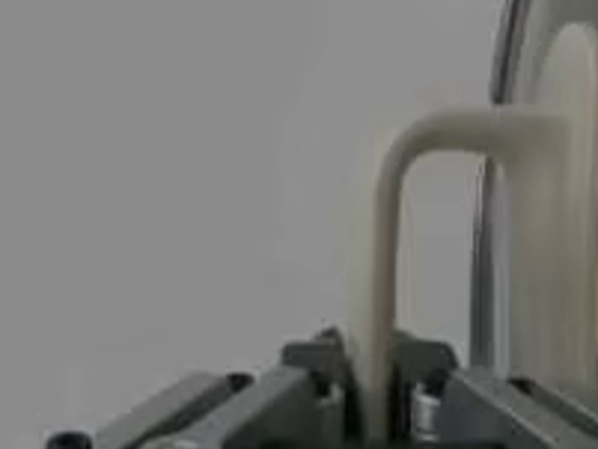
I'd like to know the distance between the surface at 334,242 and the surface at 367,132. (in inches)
About 2.4 in
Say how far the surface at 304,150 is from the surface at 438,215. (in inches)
About 3.1 in
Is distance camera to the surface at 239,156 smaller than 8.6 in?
No
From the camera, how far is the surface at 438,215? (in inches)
About 20.6 in
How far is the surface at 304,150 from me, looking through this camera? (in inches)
About 20.3 in
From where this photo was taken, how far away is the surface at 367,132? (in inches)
About 20.2 in
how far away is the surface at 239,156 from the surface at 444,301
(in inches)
About 5.3 in
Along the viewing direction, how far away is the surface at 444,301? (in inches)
About 20.8 in
